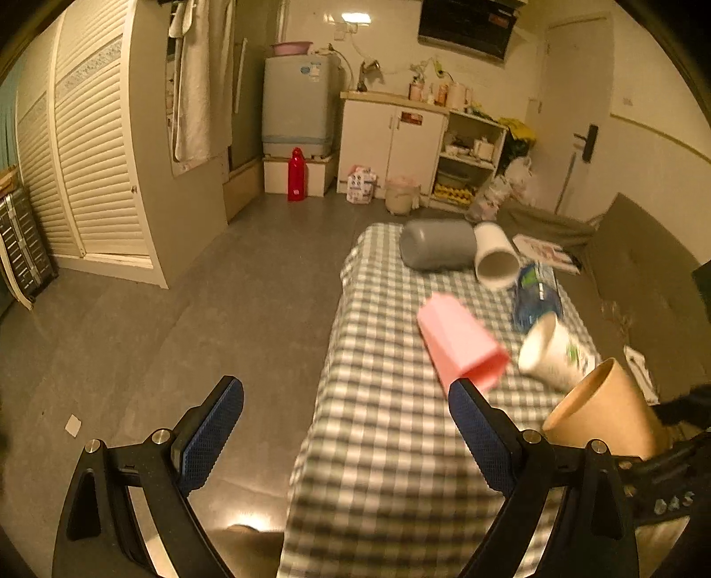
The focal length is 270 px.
Taking 50 centimeters as the threshold, is the white printed cup beyond it from the camera? True or false? (Use 'n/a' if it's out of view.) -> False
Give a pixel on a pink cup, and its distance along the optical axis in cm. (Use 'n/a' if it's out of view.) -> column 460, row 344, 21.3 centimeters
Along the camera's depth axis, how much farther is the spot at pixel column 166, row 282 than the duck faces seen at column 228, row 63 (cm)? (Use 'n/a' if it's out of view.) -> n/a
quick q: the spot at pixel column 368, row 195 under 300 centimeters from the cam? True or false? -> True
